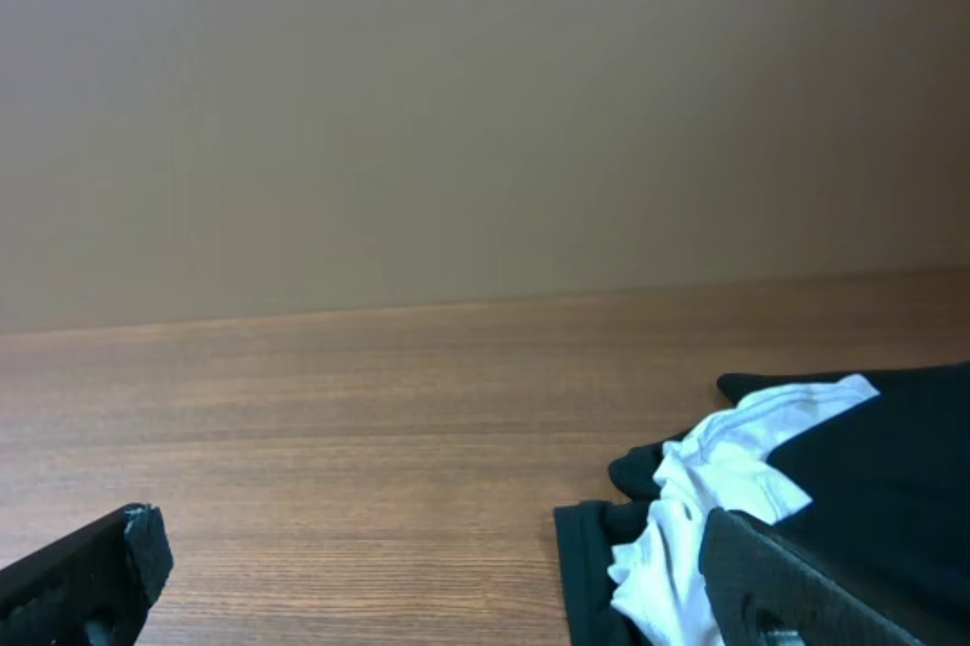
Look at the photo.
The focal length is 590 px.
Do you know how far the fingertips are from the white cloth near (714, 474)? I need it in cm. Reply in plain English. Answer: Close to 28.9 centimetres.
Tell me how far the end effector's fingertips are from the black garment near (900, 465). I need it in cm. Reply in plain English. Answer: approx 34.0 centimetres
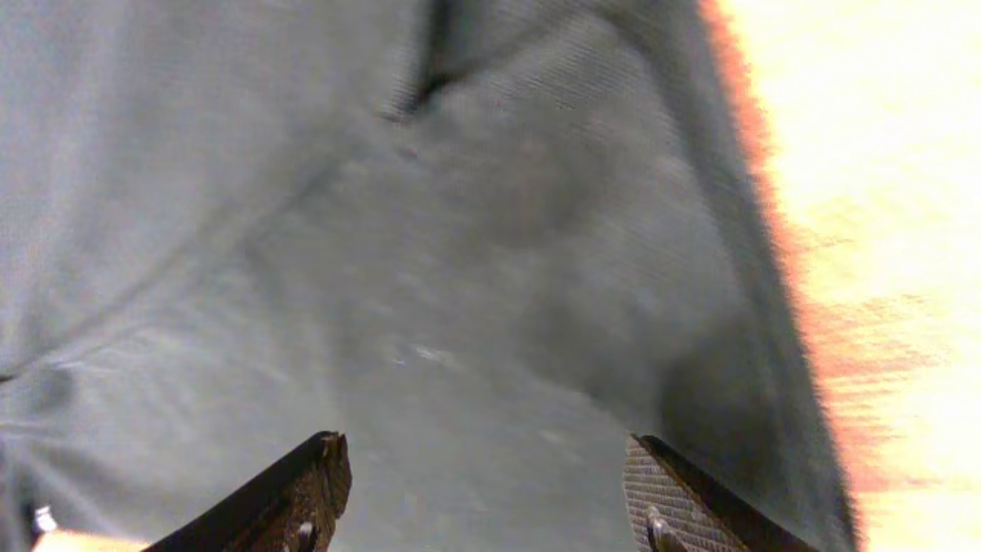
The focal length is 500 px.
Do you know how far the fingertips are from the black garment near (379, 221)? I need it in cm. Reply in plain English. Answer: Close to 6.5 centimetres.
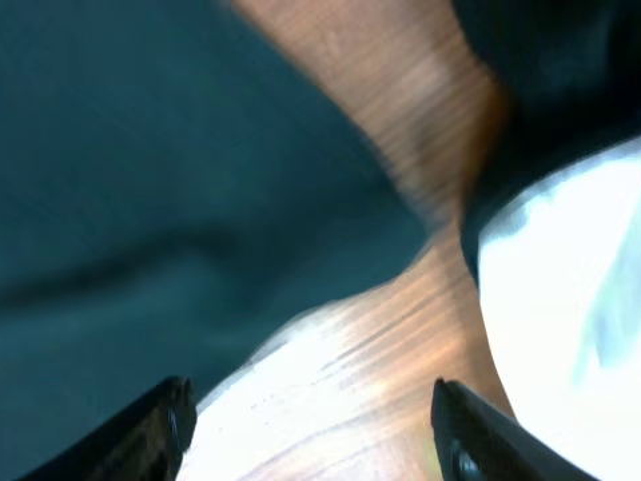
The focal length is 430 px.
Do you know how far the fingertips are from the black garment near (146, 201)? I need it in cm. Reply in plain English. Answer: Close to 11.2 centimetres.
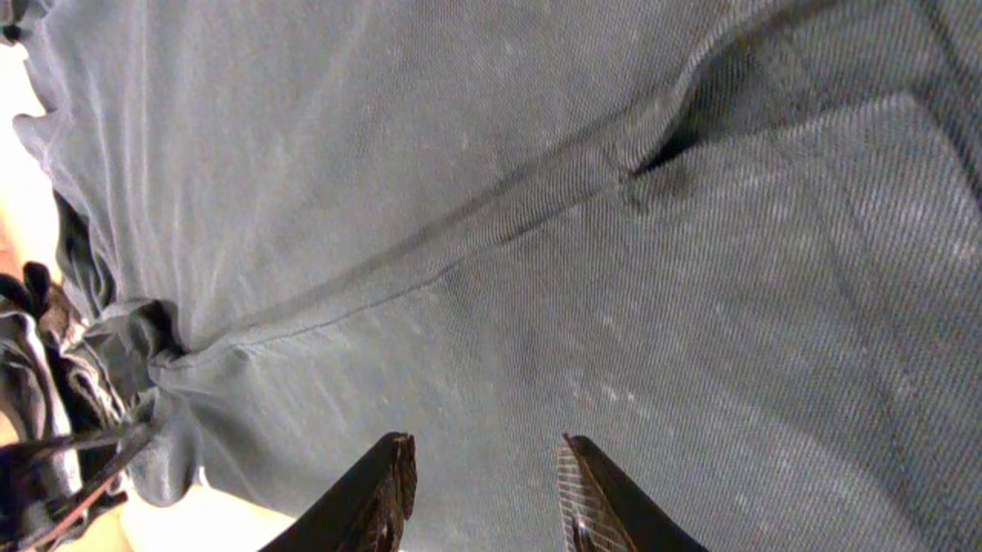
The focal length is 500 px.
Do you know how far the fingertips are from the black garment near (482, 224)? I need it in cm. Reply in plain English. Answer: Close to 7.3 centimetres.
